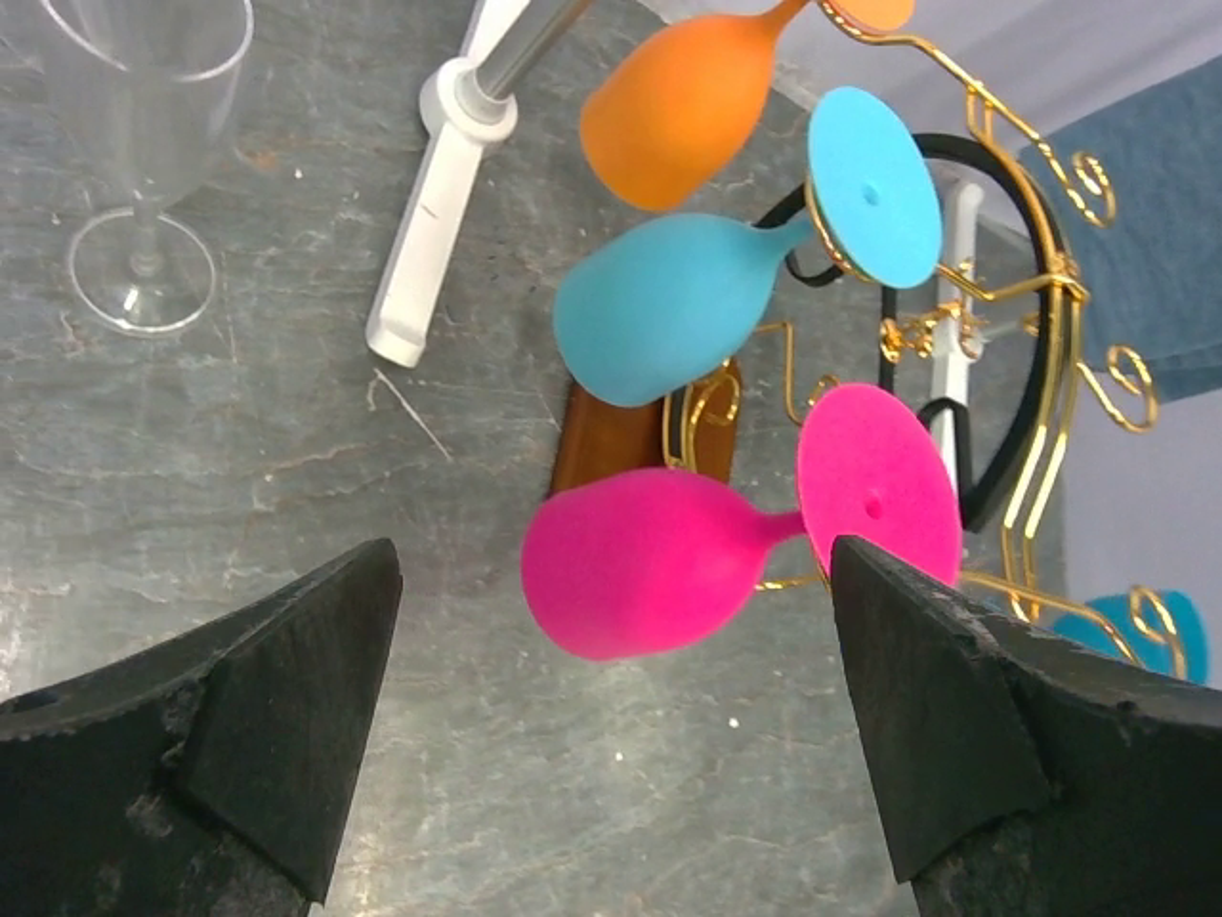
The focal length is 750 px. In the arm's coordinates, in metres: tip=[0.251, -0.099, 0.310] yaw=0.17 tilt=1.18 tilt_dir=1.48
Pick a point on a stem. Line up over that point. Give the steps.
Stem: pixel (146, 253)
Spot straight below the gripper: (319, 603)
Offset right in the image ≈ -0.100 m
Offset up in the image ≈ 0.174 m
Image right, in the arm's axes = (cos(yaw), sin(yaw)) = (cos(0.17), sin(0.17)) = (0.986, 0.169)
Image up, in the arm's axes = (-sin(yaw), cos(yaw)) = (-0.169, 0.986)
Move = offset right · image right + offset up · image up = -0.100 · (0.986, 0.169) + 0.174 · (-0.169, 0.986) = (-0.128, 0.155) m
Target = tip + move = (0.251, -0.099) + (-0.128, 0.155) = (0.123, 0.056) m
Length of the move = √((-0.128)² + 0.155²) = 0.201 m
Lined up already (within 0.02 m)? 0.201 ≥ 0.02, so no
